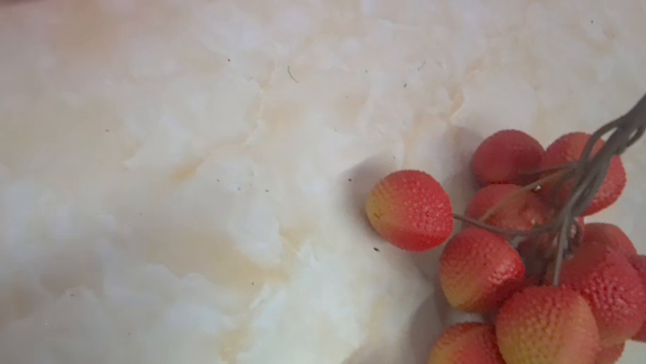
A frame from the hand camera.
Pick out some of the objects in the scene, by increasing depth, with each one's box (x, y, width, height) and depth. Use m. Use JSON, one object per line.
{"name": "red fruit", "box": [439, 227, 85, 86], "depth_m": 0.209}
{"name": "red fruit", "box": [367, 170, 87, 81], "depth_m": 0.218}
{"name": "red fruit", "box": [541, 132, 85, 83], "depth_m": 0.233}
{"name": "red fruit", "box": [466, 183, 85, 47], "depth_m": 0.240}
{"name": "red fruit", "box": [582, 222, 56, 35], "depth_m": 0.258}
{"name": "red fruit", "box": [471, 130, 72, 54], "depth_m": 0.262}

